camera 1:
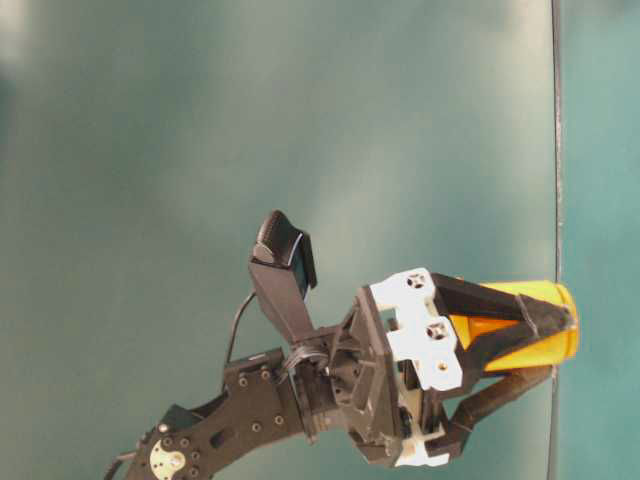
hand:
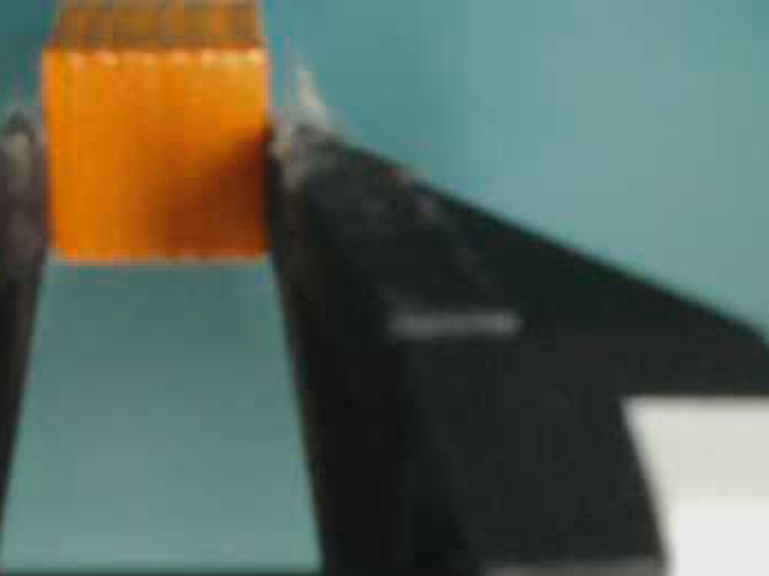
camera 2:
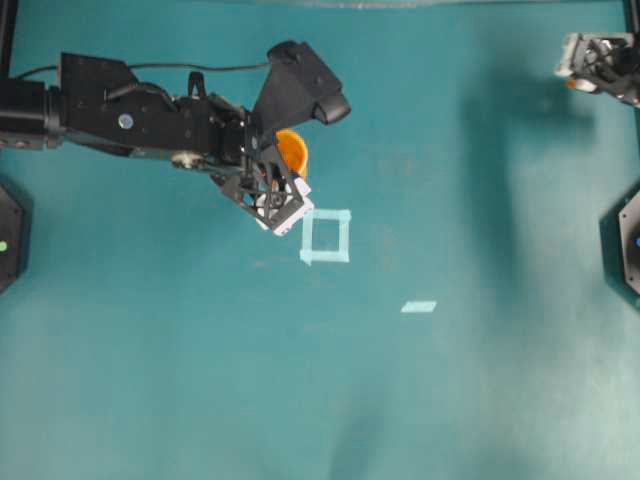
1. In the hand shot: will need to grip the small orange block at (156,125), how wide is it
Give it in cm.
About 2.3 cm
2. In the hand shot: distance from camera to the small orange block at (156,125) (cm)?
About 15.1 cm
